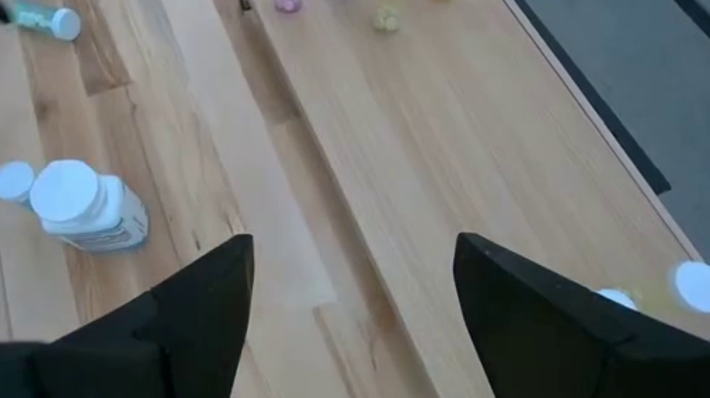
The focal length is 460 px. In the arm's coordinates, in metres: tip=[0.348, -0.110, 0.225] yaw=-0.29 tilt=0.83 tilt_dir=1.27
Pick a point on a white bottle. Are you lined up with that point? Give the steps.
White bottle: pixel (89, 208)
Where the gripper would land if lowered straight down: (326, 354)
Offset right in the picture ≈ -0.142 m
Offset up in the picture ≈ 0.070 m
Picture right, in the arm's axes = (cos(yaw), sin(yaw)) = (cos(-0.29), sin(-0.29)) = (0.958, -0.286)
Picture up, in the arm's axes = (-sin(yaw), cos(yaw)) = (0.286, 0.958)
Move = offset right × picture right + offset up × picture up = -0.142 × (0.958, -0.286) + 0.070 × (0.286, 0.958) = (-0.116, 0.108) m
Goal = tip + move = (0.348, -0.110) + (-0.116, 0.108) = (0.232, -0.002) m
Length of the move = √((-0.116)² + 0.108²) = 0.158 m
Lined up (within 0.02 m)? 0.158 ≥ 0.02, so no
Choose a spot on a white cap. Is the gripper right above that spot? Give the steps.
White cap: pixel (699, 285)
Where the gripper would land if lowered straight down: (326, 354)
Offset right in the picture ≈ 0.191 m
Offset up in the picture ≈ 0.025 m
Picture right, in the arm's axes = (cos(yaw), sin(yaw)) = (cos(-0.29), sin(-0.29)) = (0.958, -0.286)
Picture up, in the arm's axes = (-sin(yaw), cos(yaw)) = (0.286, 0.958)
Move = offset right × picture right + offset up × picture up = 0.191 × (0.958, -0.286) + 0.025 × (0.286, 0.958) = (0.190, -0.031) m
Goal = tip + move = (0.348, -0.110) + (0.190, -0.031) = (0.538, -0.141) m
Length of the move = √(0.190² + (-0.031)²) = 0.193 m
Lined up (within 0.02 m)? 0.193 ≥ 0.02, so no
